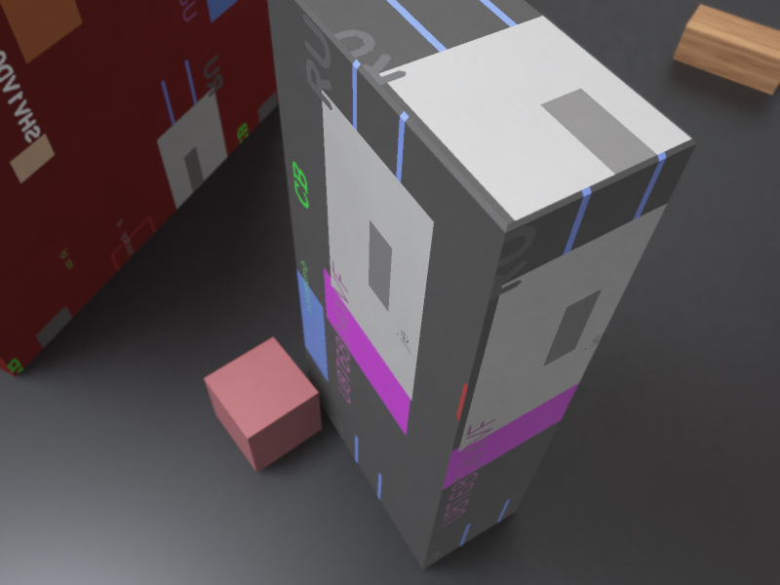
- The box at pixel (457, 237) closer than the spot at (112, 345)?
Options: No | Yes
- Yes
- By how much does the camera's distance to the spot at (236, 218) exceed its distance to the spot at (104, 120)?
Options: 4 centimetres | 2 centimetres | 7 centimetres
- 7 centimetres
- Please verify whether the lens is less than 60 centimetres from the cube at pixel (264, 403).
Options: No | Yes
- Yes
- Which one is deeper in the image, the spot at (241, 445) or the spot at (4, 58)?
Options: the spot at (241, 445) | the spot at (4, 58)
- the spot at (241, 445)
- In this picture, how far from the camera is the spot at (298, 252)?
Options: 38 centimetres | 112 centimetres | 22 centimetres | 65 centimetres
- 22 centimetres
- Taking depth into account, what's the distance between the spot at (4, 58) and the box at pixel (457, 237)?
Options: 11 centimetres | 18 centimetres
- 18 centimetres
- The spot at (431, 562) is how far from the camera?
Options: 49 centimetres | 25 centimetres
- 25 centimetres
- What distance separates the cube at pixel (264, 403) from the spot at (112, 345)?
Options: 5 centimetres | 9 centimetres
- 9 centimetres
